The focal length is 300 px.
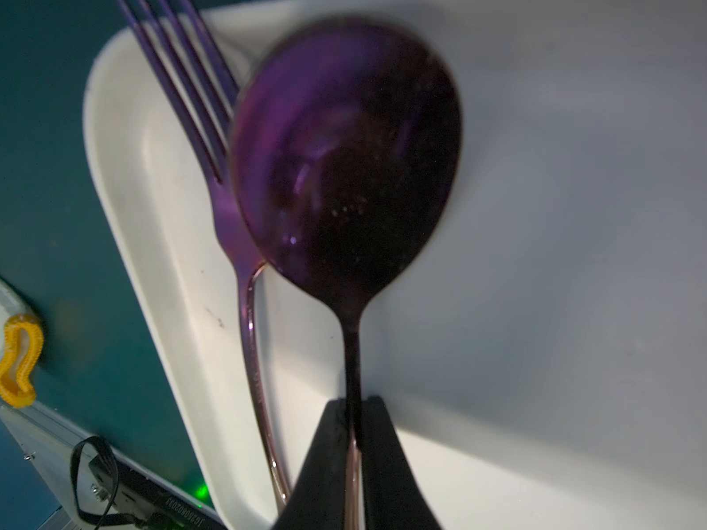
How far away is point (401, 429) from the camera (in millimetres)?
97

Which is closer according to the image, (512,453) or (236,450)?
(512,453)

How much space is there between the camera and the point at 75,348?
0.534ft

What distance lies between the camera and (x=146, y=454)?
0.190 metres

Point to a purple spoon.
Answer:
(345,151)

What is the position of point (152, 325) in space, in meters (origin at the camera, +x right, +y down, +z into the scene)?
(-0.073, 0.020, 0.106)

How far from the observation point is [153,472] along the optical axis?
19.9 cm

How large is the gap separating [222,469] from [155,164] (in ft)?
0.433

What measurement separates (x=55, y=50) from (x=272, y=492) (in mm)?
179

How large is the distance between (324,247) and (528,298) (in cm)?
4.7

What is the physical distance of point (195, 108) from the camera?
0.071 m

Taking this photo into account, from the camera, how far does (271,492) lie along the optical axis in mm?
146

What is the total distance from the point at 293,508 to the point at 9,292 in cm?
20.0

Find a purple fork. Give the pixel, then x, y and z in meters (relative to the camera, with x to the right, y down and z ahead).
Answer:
(228, 215), at (-0.034, -0.013, 0.079)

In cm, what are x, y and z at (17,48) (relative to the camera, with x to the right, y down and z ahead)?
(-10.4, -6.3, 8.8)

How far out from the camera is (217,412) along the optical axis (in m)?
0.132

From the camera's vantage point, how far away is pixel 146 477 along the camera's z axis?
205 mm

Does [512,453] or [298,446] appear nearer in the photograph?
[512,453]

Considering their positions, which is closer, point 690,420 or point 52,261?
point 690,420
